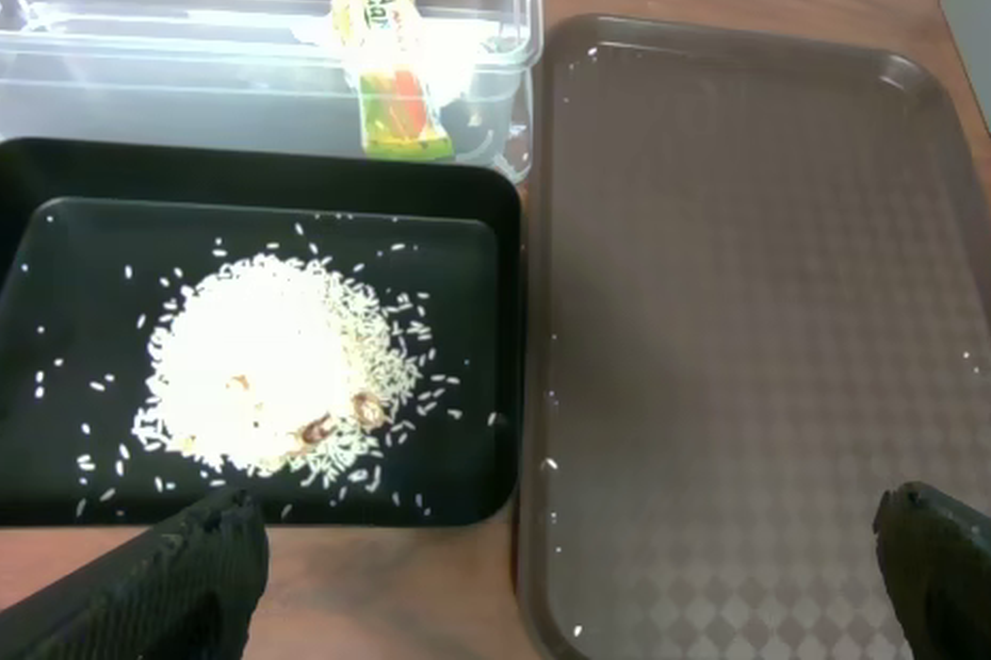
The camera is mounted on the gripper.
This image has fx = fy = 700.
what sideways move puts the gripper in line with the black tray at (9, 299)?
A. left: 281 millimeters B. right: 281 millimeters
A

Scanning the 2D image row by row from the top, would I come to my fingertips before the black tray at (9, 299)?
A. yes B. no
B

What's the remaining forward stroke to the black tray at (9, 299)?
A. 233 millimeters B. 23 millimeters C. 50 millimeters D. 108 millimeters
A

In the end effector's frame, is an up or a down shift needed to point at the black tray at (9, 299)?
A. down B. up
A

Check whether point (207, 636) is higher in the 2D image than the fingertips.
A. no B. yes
A

